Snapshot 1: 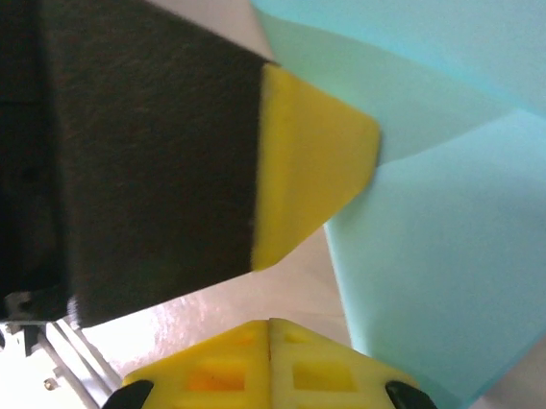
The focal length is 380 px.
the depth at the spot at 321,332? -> 114 millimeters
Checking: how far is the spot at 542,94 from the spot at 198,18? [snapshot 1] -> 91 millimeters
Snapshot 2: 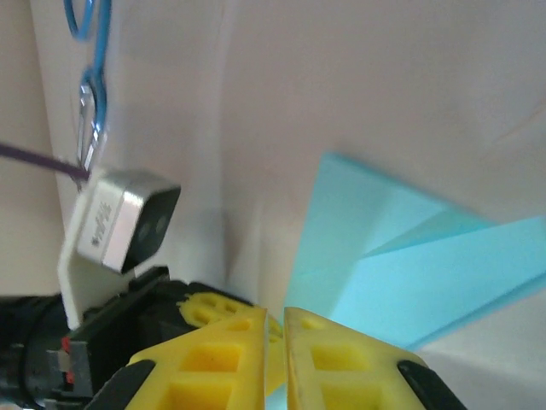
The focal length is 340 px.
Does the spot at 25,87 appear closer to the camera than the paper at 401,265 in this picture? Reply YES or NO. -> NO
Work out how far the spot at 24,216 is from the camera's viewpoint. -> 597 millimeters
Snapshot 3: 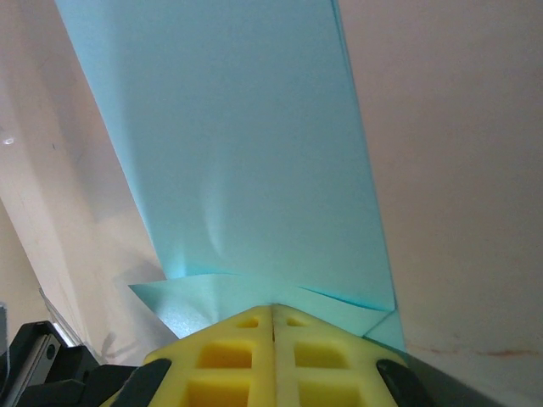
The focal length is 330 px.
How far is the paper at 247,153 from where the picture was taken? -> 77 millimeters
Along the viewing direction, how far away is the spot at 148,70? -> 94 millimeters
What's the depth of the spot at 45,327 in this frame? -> 146 millimeters
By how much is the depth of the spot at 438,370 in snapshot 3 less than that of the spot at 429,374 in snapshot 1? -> 33 millimeters
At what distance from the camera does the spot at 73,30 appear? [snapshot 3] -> 121 millimeters
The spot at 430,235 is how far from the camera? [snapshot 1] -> 87 millimeters
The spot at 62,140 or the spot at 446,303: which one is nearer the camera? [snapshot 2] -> the spot at 446,303
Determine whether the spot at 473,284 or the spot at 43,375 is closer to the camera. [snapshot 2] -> the spot at 473,284
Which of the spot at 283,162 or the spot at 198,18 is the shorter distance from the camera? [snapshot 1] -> the spot at 283,162
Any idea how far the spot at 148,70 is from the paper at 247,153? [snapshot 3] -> 43 millimeters
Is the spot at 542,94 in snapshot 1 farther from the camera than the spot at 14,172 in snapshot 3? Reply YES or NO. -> NO
